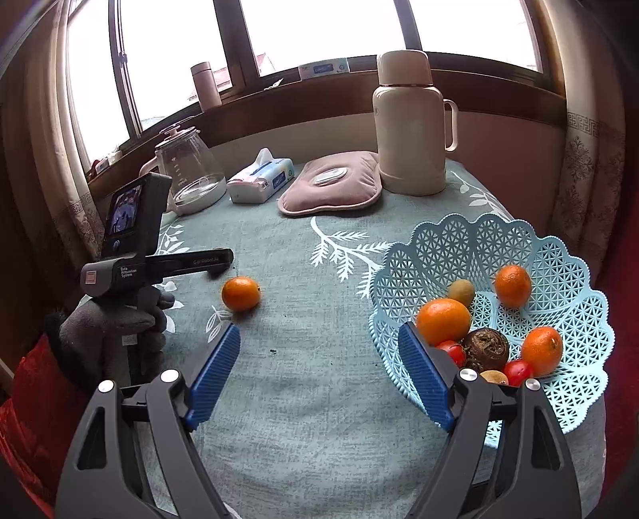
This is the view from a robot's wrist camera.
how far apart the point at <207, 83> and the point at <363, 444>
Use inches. 32.5 inches
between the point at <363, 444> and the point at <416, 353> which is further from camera the point at <363, 444>
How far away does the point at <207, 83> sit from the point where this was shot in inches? 20.4 inches
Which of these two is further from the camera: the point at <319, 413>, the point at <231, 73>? the point at <231, 73>
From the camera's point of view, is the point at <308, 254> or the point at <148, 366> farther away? the point at <308, 254>
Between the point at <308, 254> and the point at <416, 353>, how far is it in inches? 8.7 inches
